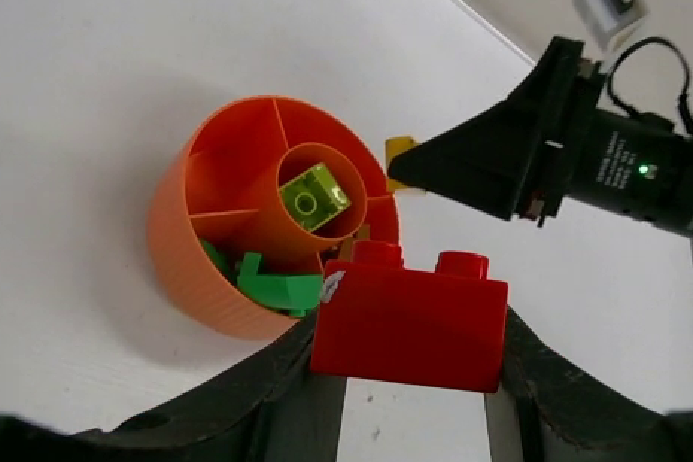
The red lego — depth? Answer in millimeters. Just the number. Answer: 104
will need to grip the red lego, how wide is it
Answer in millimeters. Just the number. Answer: 20
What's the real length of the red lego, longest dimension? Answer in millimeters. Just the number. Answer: 33
